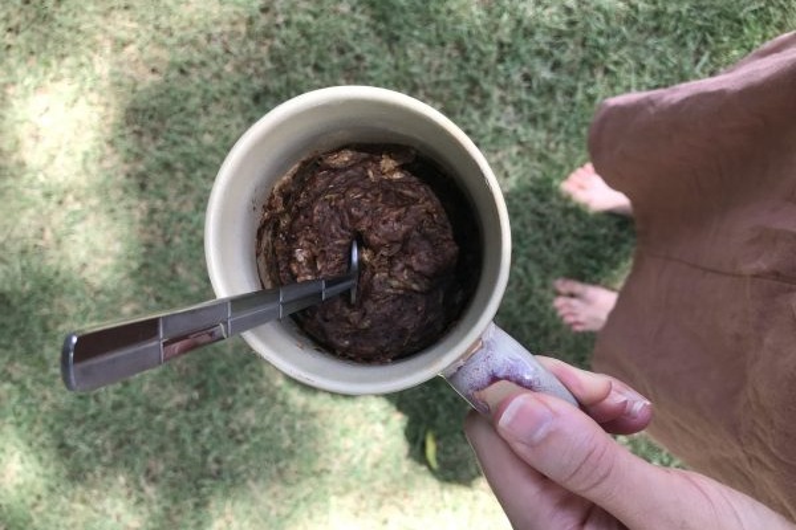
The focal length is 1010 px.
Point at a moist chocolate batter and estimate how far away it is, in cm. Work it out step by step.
Position in the image: (388, 248)
Opposite edges: (297, 168), (446, 327)
Size in pixels = √((446 - 297)² + (327 - 168)²) = 218 px
Real size ≈ 6.8 cm
Depth = focal length × real size / size in pixels = 1010 × 6.8 / 218 = 31.5 cm
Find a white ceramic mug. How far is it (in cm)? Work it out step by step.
Position in the image: (340, 129)
Opposite edges: (255, 123), (571, 402)
Size in pixels = √((571 - 255)² + (402 - 123)²) = 422 px
Real size ≈ 11.8 cm
Depth = focal length × real size / size in pixels = 1010 × 11.8 / 422 = 28.2 cm
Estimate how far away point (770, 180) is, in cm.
31.9
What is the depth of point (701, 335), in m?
0.34
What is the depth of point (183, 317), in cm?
23.2
